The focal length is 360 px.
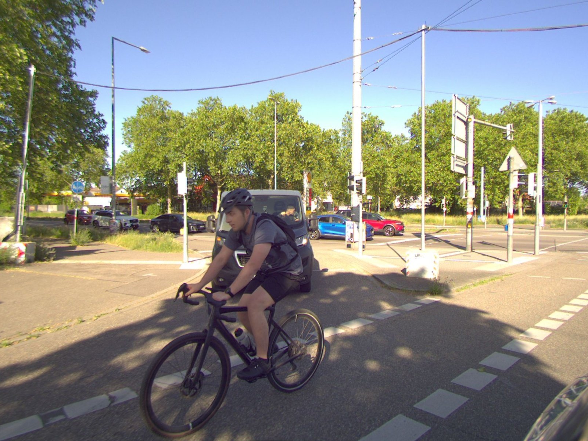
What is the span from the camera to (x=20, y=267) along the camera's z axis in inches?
385

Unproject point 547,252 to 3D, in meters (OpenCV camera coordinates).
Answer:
(9.93, 1.21, 14.91)

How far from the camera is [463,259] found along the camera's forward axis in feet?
41.6

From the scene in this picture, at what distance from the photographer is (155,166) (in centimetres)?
5002

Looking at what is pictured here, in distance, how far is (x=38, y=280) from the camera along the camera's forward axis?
809cm

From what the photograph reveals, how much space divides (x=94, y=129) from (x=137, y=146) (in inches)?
1281

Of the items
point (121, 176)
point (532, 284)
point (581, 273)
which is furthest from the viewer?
point (121, 176)

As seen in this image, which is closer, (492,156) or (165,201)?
(492,156)

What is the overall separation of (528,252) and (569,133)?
53.4 m

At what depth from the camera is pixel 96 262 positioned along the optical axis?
37.6 ft

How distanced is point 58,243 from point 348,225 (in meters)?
14.4

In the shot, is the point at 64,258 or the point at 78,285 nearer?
the point at 78,285

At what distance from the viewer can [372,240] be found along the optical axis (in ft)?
69.5

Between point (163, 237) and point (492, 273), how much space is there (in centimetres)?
1486

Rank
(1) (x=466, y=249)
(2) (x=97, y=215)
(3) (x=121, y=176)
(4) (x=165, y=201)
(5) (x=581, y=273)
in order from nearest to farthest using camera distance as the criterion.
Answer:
(5) (x=581, y=273) < (1) (x=466, y=249) < (2) (x=97, y=215) < (3) (x=121, y=176) < (4) (x=165, y=201)

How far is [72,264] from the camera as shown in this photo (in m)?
10.7

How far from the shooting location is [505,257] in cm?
1315

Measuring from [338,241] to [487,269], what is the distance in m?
10.7

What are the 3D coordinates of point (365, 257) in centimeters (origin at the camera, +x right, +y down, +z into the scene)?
(259, 128, 1345)

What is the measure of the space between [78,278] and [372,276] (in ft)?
23.7

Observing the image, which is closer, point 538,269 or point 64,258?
point 538,269

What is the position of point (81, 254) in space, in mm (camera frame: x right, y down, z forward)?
(-8134, 1242, 13552)

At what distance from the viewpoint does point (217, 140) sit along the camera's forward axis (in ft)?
159
